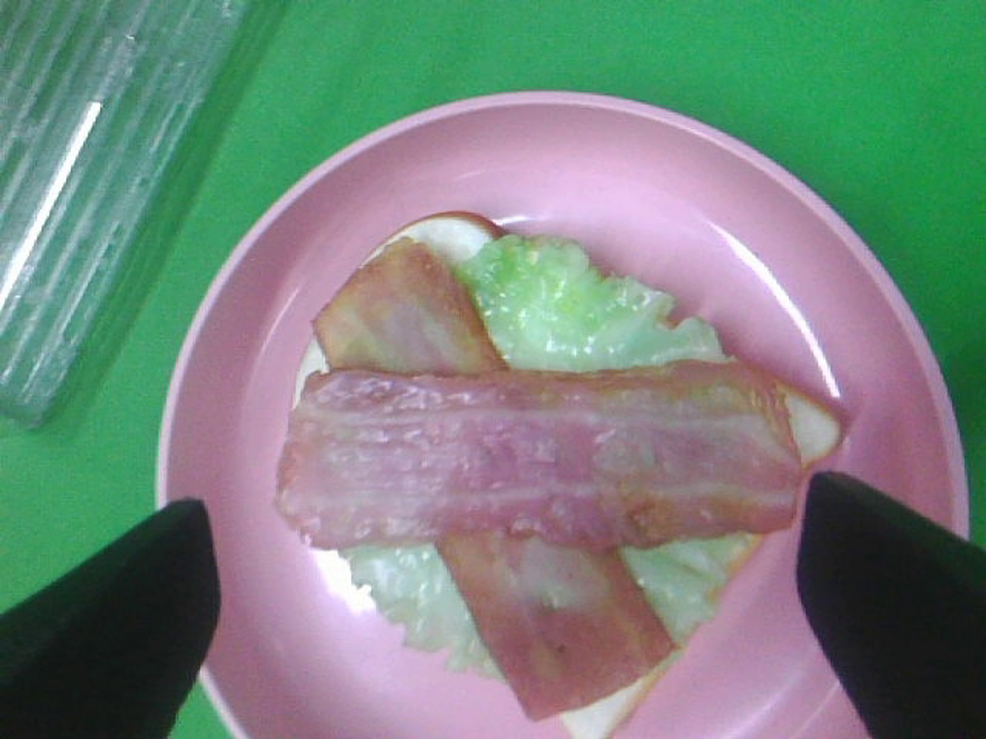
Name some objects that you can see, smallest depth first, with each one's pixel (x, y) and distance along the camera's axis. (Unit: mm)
1. bacon slice: [690, 448]; 189 mm
2. bacon slice: [567, 628]; 192 mm
3. pink plate: [672, 202]; 208 mm
4. white bread slice: [455, 236]; 210 mm
5. clear plastic container: [105, 122]; 268 mm

